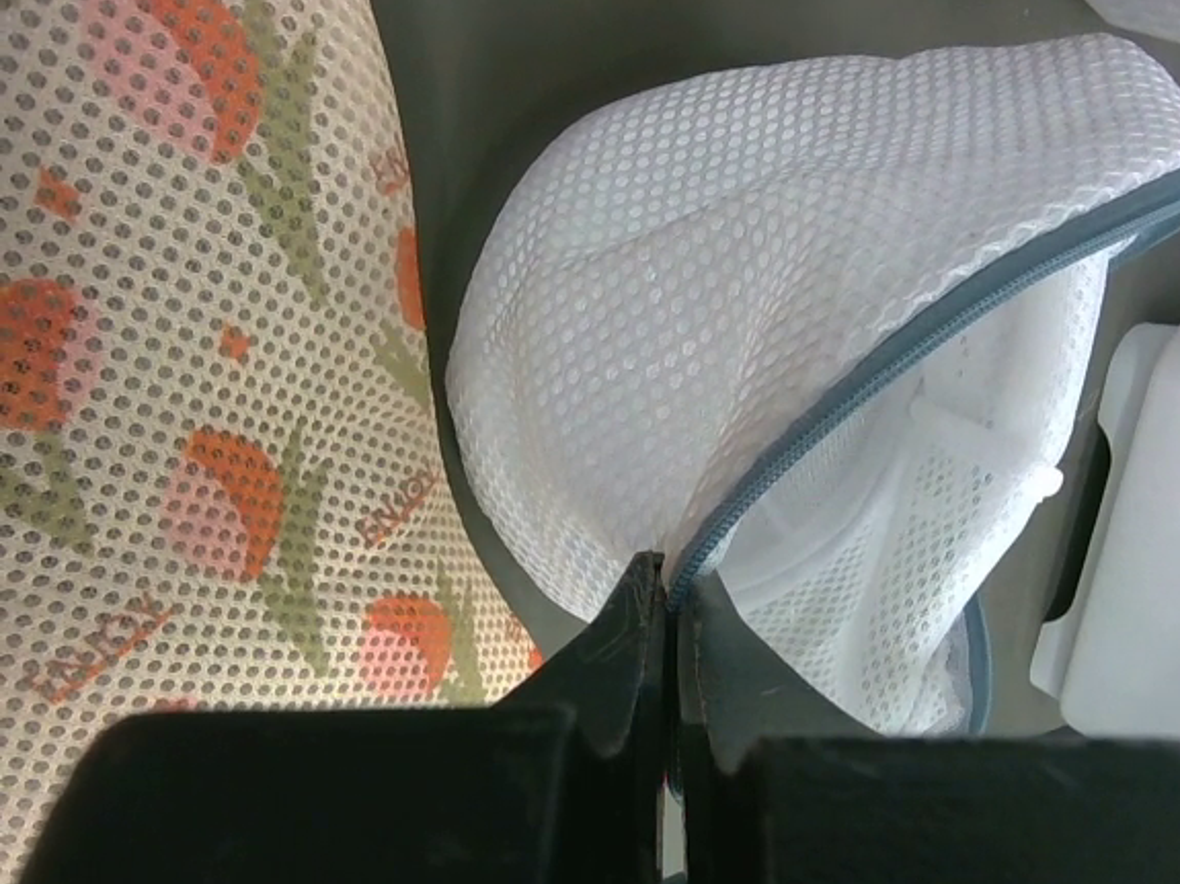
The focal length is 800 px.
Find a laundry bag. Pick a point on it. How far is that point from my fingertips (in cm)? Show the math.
Where the fingertips would meet: at (672, 572), depth ≈ 14.9 cm
Laundry bag: at (782, 308), depth ≈ 13.1 cm
Ahead = object depth − fingertip depth = 13.1 − 14.9 = -1.8 cm
Right of the fingertips ≈ 1.8 cm
Down from the fingertips ≈ -4.5 cm
Straight-line distance = √(ahead² + right² + down²) = √((-1.8)² + 1.8² + (-4.5)²) = 5.2 cm
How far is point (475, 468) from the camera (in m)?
0.175
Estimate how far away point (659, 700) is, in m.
0.086
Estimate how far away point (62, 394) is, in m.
0.122
